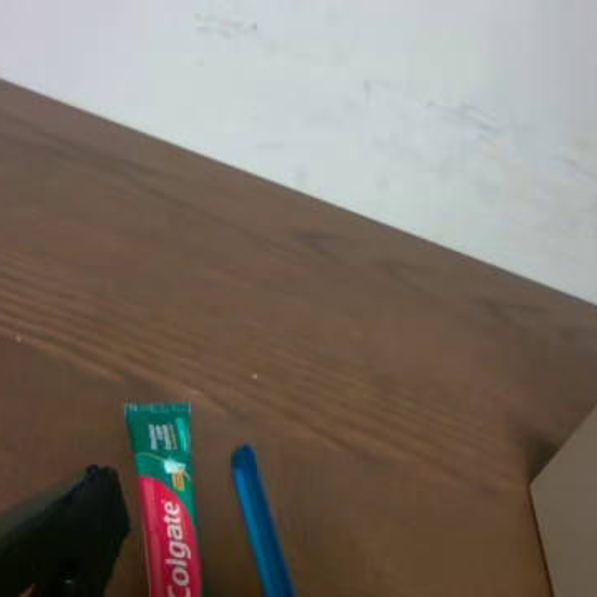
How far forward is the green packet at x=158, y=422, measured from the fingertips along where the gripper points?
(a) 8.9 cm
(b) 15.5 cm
b
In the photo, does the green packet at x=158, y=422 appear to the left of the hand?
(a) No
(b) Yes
b
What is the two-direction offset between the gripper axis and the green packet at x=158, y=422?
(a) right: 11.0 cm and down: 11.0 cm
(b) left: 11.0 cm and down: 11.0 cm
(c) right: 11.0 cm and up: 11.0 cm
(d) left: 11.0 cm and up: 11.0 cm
b
